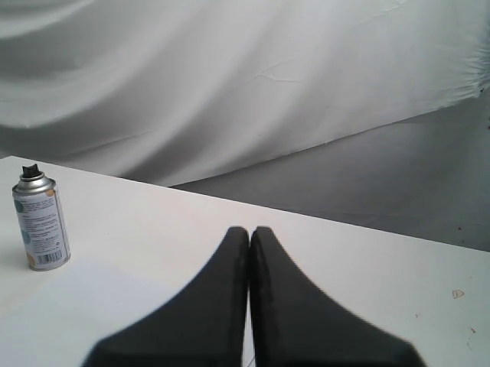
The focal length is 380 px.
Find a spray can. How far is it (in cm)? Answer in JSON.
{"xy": [36, 198], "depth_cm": 53.5}
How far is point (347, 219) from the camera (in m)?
1.010
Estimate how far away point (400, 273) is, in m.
0.567
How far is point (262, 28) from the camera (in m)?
0.889
